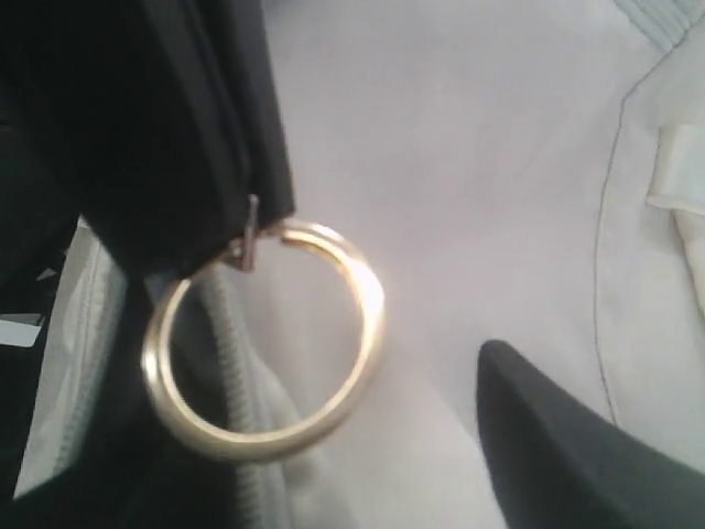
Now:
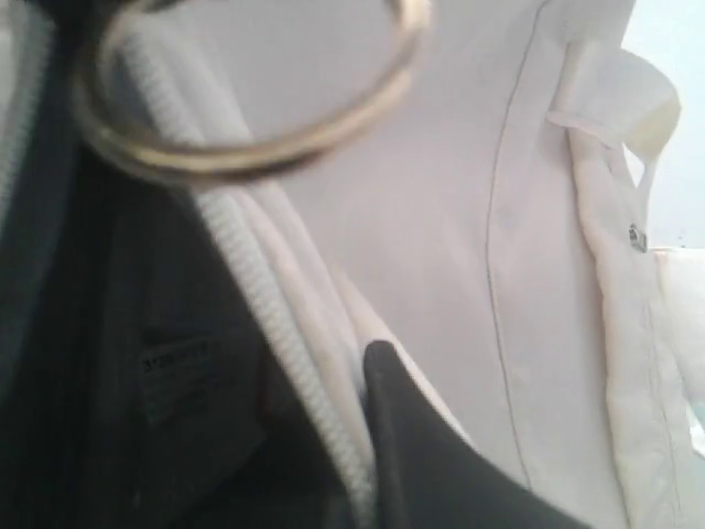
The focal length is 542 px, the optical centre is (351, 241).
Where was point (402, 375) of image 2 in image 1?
on the gripper
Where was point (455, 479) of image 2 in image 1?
on the gripper
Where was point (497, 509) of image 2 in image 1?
on the gripper
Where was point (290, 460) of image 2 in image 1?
on the gripper
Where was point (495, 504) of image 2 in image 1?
on the gripper
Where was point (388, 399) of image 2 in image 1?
on the gripper
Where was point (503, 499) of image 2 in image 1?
on the gripper
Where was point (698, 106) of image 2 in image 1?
out of view
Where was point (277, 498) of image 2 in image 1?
on the gripper
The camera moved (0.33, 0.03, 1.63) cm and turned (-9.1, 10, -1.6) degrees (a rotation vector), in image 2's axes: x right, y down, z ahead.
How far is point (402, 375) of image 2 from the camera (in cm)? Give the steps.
Match in image 1: it moves with the camera, so can't triangulate
Estimated depth ≈ 10.1 cm
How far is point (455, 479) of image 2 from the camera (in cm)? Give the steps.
Match in image 1: it moves with the camera, so can't triangulate
Estimated depth ≈ 6.8 cm
